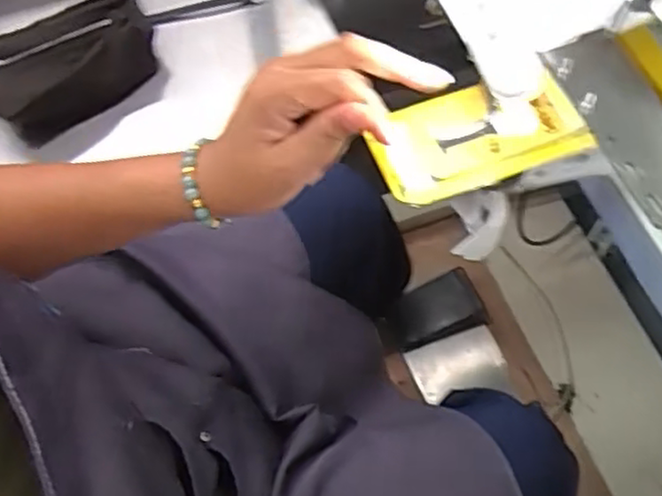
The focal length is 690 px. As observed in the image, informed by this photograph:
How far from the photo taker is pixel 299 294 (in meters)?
0.64

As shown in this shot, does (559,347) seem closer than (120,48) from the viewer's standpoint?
No

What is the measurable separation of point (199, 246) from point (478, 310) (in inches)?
25.20

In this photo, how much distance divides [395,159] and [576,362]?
87.7 cm

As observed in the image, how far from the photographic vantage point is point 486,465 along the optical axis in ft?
1.82

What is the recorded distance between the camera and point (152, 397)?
0.49 meters

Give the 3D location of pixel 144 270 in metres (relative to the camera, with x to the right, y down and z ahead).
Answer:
(-0.158, 0.019, 0.588)

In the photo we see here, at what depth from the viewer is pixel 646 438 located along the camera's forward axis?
43.84 inches

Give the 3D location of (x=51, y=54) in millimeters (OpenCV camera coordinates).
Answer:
(-357, -247, 896)

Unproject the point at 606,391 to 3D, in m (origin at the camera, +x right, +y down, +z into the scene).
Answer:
(0.463, 0.242, 1.156)

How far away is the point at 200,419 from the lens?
0.51m

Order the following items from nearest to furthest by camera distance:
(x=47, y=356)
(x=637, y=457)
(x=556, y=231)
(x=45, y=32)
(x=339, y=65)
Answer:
(x=47, y=356) < (x=339, y=65) < (x=45, y=32) < (x=637, y=457) < (x=556, y=231)

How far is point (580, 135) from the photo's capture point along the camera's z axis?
441 millimetres

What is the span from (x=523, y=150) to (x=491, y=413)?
0.942 feet

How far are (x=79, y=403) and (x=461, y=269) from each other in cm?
91.4

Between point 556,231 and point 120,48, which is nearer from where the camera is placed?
point 120,48

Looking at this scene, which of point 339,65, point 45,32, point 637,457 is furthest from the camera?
point 637,457

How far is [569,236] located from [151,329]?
0.90 m

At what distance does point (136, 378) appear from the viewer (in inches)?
19.36

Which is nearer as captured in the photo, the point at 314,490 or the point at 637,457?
the point at 314,490

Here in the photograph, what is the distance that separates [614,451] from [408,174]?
896 millimetres

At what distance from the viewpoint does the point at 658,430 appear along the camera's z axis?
3.638 feet

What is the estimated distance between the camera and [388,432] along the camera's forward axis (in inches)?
23.42
